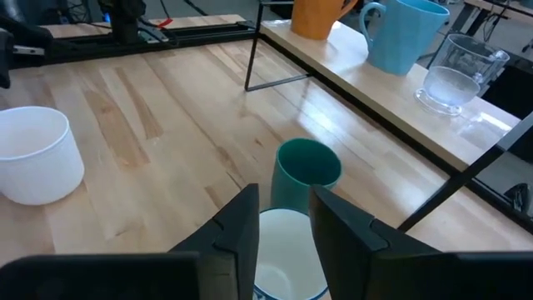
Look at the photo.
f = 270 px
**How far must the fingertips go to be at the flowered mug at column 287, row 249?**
142 mm

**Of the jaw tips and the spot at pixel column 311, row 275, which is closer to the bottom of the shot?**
the spot at pixel column 311, row 275

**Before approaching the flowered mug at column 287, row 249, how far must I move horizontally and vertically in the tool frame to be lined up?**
right: 9 mm / down: 108 mm

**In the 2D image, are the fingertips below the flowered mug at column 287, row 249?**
no

